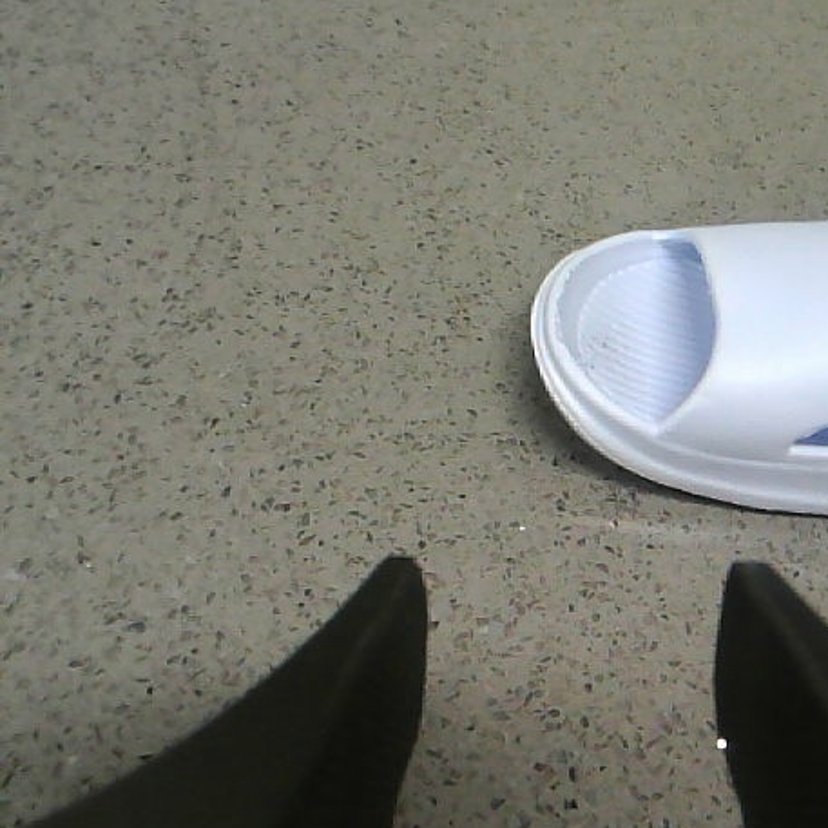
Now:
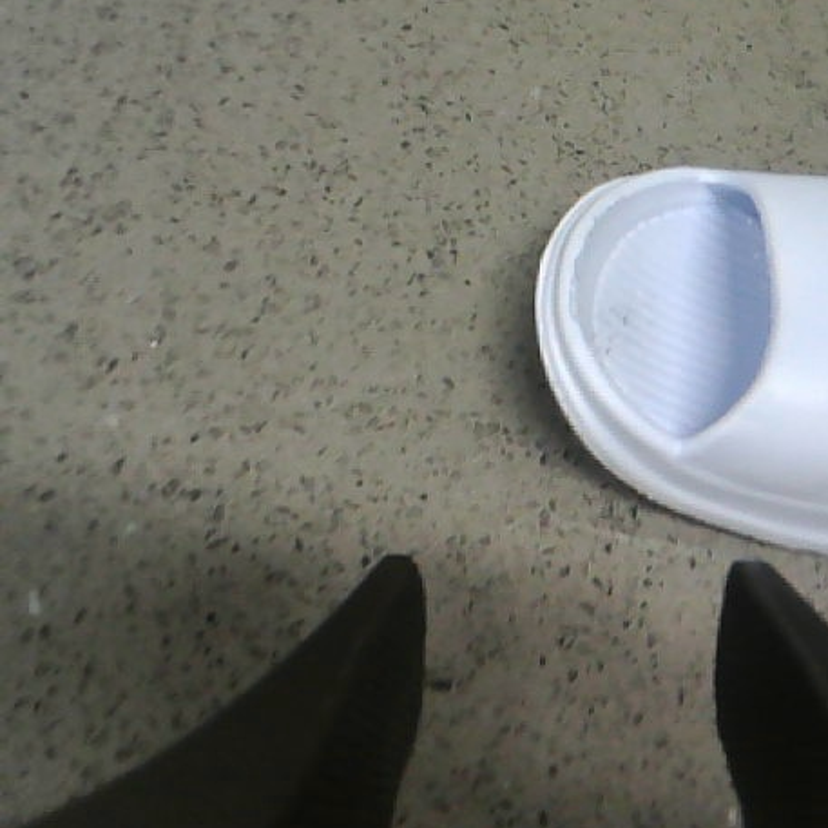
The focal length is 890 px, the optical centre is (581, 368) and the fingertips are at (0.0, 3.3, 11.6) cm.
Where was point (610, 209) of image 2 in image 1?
[582, 264]
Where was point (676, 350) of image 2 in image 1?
[648, 365]
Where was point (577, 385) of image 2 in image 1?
[570, 390]
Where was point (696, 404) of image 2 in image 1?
[668, 402]
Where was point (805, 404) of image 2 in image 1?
[750, 381]
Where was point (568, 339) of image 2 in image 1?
[558, 357]
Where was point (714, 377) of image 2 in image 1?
[681, 382]
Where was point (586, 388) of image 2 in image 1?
[578, 392]
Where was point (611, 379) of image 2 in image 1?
[598, 386]
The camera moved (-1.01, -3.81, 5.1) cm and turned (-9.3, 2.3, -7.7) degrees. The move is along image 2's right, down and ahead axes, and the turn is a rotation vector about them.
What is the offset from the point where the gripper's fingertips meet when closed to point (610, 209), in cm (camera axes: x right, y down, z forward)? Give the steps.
Match in image 1: (582, 264)
Lens distortion: small
Corrected for the turn = (582, 264) rotated by (9.3, -2.3, 7.7) degrees = (570, 112)
Parallax in y = 112 − 209 = -97 px
Pixels from centre = 112 − 368 = -256 px
Depth = (focal length × move down − pixels from centre × move ahead) / parallax = (890 × (-3.81) − (-256) × 5.1) / (-97) = (-3390.9 − (-1305.6)) / (-97) = -2085.3 / (-97) = 21.5 cm
Right of the camera = (x − centre x) × depth / focal length = (610 − 581) × 21.5 / 890 = 0.7 cm
Down from the camera = (y − centre y) × depth / focal length = (209 − 368) × 21.5 / 890 = -3.8 cm
From the fingertips = (right, down, depth) − fingertips = (0.7, -3.8, 21.5) − (0.0, 3.3, 11.6) = (0.7, -7.1, 9.9) cm
Between the fingers? no
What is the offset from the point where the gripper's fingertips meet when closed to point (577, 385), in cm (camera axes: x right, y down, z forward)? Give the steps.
Match in image 1: (570, 390)
Lens distortion: small
Corrected for the turn = (570, 390) rotated by (9.3, -2.3, 7.7) degrees = (541, 241)
Parallax in y = 241 − 385 = -144 px
Pixels from centre = 241 − 368 = -127 px
Depth = (focal length × move down − pixels from centre × move ahead) / parallax = (890 × (-3.81) − (-127) × 5.1) / (-144) = (-3390.9 − (-647.7)) / (-144) = -2743.2 / (-144) = 19.0 cm
Right of the camera = (x − centre x) × depth / focal length = (577 − 581) × 19.0 / 890 = -0.1 cm
Down from the camera = (y − centre y) × depth / focal length = (385 − 368) × 19.0 / 890 = 0.4 cm
From the fingertips = (right, down, depth) − fingertips = (-0.1, 0.4, 19.0) − (0.0, 3.3, 11.6) = (-0.1, -2.9, 7.4) cm
Between the fingers? no
